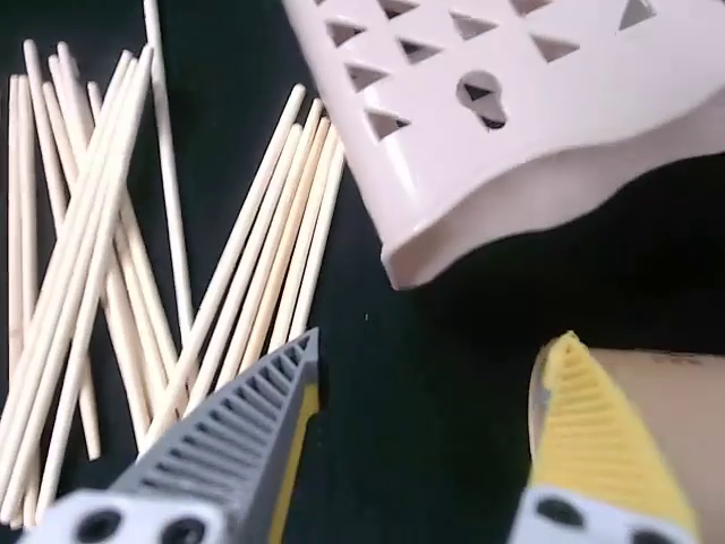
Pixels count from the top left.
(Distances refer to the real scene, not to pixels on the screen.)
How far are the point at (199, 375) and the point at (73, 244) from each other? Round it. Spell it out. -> Seven centimetres.
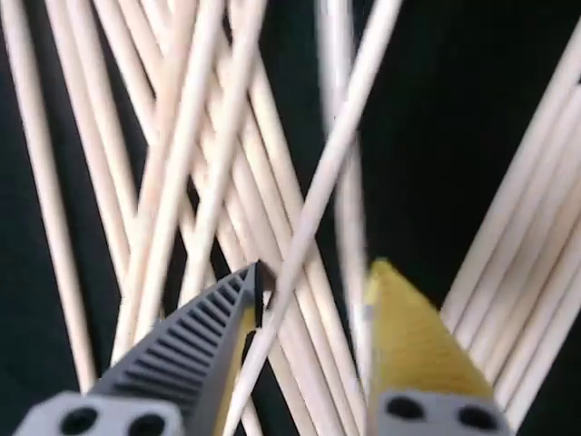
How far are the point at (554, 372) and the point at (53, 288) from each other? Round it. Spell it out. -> Sixteen centimetres.
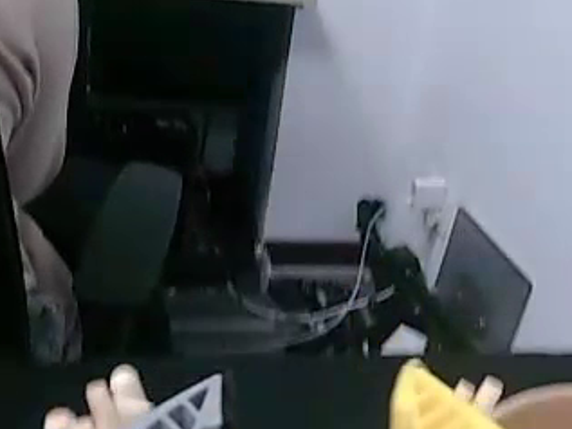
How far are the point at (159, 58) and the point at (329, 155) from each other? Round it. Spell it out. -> Forty centimetres.
